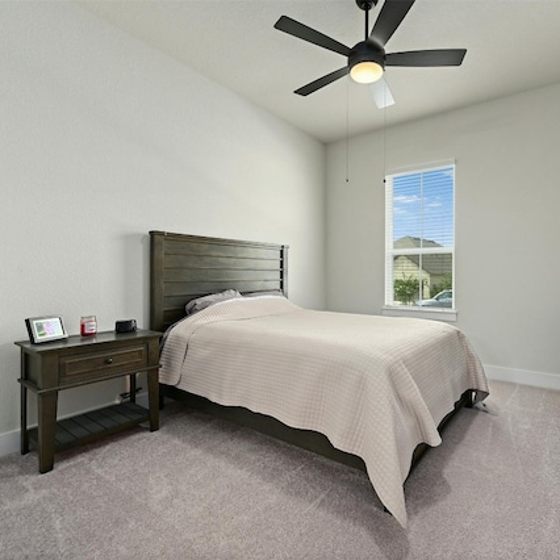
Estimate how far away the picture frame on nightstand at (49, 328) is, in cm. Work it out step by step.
Endpoints: (26, 329), (65, 330)
Actual span ≈ 23.5 cm
Span in pixels = √((65 - 26)² + (330 - 329)²) = 39 px
Focal length ≈ 350 px
Depth = focal length · actual span / span in pixels = 350 · 23.5 / 39 = 210.9 cm
